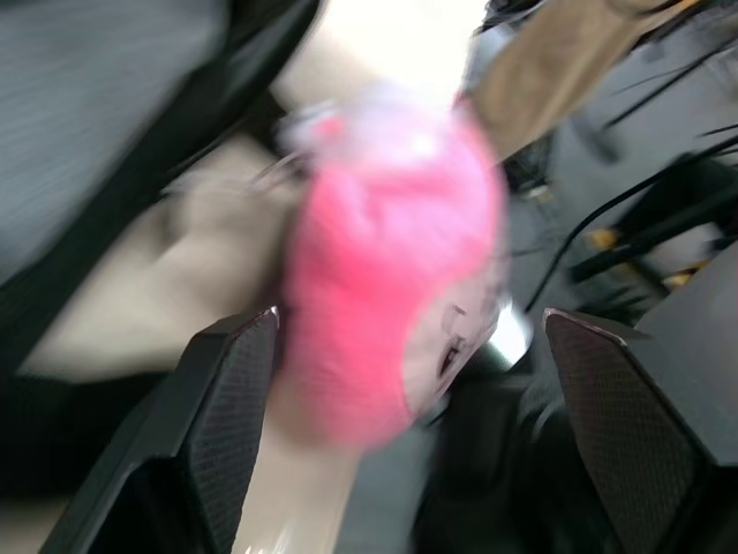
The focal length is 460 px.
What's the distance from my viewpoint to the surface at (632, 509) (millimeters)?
The surface at (632, 509) sits 71 mm from the camera.
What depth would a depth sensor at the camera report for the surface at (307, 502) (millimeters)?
The camera is separated from the surface at (307, 502) by 122 mm.
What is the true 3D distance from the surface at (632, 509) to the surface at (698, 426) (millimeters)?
The direct distance between the surface at (632, 509) and the surface at (698, 426) works out to 20 mm.
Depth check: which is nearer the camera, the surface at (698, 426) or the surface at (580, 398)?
Weighing the surface at (698, 426) against the surface at (580, 398) for camera distance, the nearer is the surface at (698, 426).
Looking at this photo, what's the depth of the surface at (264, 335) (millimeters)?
The camera is separated from the surface at (264, 335) by 95 mm.
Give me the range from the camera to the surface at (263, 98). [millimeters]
The surface at (263, 98) sits 165 mm from the camera.
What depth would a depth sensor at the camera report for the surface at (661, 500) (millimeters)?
The surface at (661, 500) sits 65 mm from the camera.
